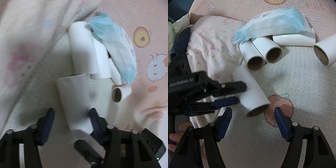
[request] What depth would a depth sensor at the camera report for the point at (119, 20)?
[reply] 16.5 centimetres from the camera.
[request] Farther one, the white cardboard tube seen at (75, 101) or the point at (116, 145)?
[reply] The white cardboard tube seen at (75, 101), I'd say.
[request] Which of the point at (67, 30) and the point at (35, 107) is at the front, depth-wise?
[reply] The point at (35, 107), by the look of it.
